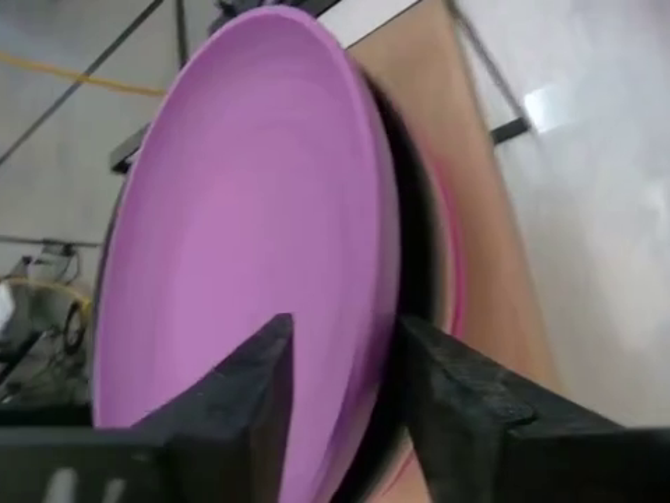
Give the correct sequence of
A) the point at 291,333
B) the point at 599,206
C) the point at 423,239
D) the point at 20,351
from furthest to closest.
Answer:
1. the point at 20,351
2. the point at 599,206
3. the point at 423,239
4. the point at 291,333

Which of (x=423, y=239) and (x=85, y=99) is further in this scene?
(x=85, y=99)

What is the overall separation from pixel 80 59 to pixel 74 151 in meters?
0.55

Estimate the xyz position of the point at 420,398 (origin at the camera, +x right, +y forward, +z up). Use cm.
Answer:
(1.7, 9.1, -3.0)

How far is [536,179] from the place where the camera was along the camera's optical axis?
0.918 ft

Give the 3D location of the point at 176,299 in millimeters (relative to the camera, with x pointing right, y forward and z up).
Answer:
(-71, 199, -22)

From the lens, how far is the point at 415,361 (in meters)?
0.09

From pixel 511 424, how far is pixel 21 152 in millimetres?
3643

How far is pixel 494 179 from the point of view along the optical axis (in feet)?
0.48

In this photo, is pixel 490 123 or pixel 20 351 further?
pixel 20 351

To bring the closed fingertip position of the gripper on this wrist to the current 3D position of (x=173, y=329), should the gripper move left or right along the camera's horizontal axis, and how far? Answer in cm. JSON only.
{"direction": "left", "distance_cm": 7.6}

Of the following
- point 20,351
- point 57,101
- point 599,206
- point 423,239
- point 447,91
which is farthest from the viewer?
point 57,101

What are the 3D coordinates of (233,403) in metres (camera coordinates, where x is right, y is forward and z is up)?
(-0.014, 0.062, -0.021)

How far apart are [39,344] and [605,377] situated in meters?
2.51

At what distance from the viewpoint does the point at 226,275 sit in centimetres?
18.3

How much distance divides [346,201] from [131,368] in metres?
0.13

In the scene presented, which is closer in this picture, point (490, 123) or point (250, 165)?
point (250, 165)

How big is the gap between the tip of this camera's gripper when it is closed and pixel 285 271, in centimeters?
5.6

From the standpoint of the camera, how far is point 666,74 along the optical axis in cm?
24.8

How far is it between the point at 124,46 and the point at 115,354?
251.5 centimetres

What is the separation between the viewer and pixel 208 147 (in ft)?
0.62

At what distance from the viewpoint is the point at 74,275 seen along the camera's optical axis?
7.452ft

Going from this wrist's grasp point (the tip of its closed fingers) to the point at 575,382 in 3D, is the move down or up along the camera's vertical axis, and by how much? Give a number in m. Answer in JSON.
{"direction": "down", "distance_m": 0.053}

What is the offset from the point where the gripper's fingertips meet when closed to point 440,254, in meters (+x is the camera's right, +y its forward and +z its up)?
(0.022, 0.005, 0.019)

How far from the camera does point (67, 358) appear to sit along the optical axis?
2059 mm

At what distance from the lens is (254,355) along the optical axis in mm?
79

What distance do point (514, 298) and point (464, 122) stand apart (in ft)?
0.20
